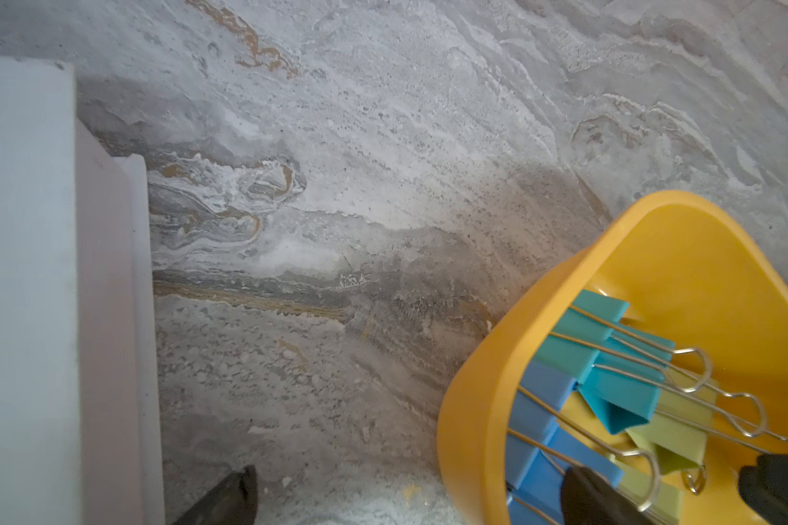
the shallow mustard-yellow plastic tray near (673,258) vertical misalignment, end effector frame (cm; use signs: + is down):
-3.6
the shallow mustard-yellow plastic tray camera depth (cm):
14.2
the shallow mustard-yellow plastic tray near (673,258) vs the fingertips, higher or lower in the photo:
higher
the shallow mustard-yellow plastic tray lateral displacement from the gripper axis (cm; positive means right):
11.4
